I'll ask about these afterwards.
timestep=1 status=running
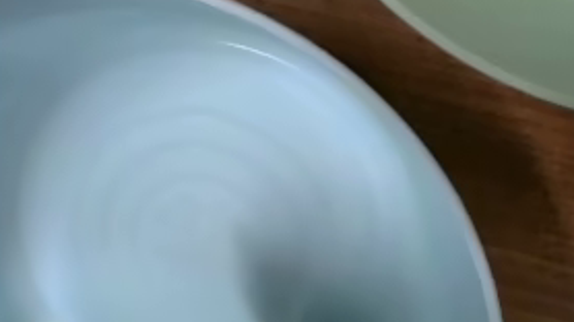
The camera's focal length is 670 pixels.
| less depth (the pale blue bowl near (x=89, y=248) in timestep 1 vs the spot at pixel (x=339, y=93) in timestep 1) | the spot at pixel (x=339, y=93) in timestep 1 |
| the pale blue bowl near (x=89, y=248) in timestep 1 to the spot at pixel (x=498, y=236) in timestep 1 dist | 9.1 centimetres |
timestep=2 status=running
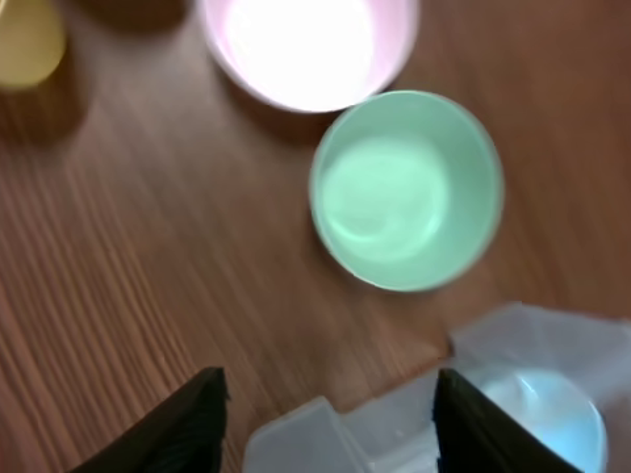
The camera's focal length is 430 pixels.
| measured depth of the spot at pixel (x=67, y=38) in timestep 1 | 13.2 centimetres |
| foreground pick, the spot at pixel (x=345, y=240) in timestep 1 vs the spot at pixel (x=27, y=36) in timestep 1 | the spot at pixel (x=27, y=36) in timestep 1 |
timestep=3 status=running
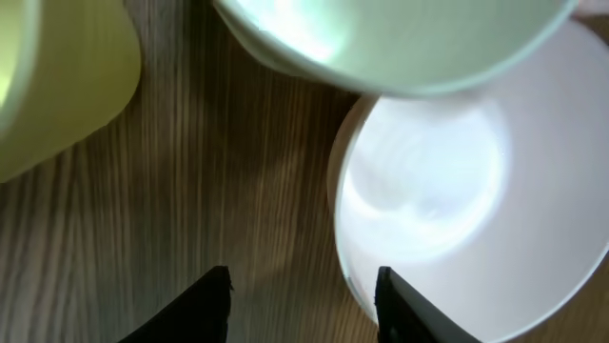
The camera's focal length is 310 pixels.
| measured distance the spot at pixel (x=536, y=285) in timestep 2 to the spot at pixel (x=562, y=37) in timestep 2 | 19.1 centimetres |
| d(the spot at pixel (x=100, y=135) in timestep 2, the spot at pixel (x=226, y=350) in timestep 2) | 15.7 centimetres |
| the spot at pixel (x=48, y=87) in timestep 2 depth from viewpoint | 25.9 centimetres |
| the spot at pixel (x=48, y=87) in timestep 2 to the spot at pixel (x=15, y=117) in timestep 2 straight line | 2.6 centimetres |
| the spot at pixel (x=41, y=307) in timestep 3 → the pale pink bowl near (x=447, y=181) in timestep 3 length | 18.7 centimetres |
